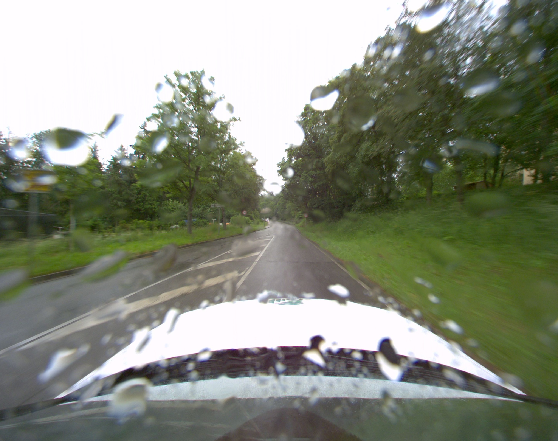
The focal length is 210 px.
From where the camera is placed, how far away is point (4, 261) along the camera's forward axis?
604 centimetres

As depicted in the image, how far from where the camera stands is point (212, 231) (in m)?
25.3

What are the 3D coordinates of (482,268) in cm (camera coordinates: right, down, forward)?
(452, 111, 474)

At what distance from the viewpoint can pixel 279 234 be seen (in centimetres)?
2503

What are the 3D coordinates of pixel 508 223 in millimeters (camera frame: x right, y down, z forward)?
(6092, 119, 5648)

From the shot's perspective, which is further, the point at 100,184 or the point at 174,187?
the point at 174,187

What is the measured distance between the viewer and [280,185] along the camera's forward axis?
55.6 metres

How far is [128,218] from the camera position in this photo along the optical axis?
1895 inches

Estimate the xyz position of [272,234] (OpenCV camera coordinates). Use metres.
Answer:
(-1.31, 1.83, 26.04)

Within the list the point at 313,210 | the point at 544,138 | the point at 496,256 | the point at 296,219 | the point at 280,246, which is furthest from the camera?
the point at 296,219

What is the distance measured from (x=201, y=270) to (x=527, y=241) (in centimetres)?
861

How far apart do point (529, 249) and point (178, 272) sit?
29.7ft

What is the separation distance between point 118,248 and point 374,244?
1205 centimetres

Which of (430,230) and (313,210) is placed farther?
(313,210)

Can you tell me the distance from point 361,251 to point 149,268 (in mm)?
8158

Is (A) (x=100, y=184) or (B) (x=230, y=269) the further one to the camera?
(A) (x=100, y=184)

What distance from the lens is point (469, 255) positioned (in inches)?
215

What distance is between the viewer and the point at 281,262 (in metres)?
7.80

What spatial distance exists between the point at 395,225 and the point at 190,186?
16.2 metres

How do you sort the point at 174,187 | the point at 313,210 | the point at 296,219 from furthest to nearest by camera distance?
the point at 296,219
the point at 313,210
the point at 174,187

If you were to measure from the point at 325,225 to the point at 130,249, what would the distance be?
28277 millimetres

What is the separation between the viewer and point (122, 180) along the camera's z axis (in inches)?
1805

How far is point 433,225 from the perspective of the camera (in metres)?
8.11
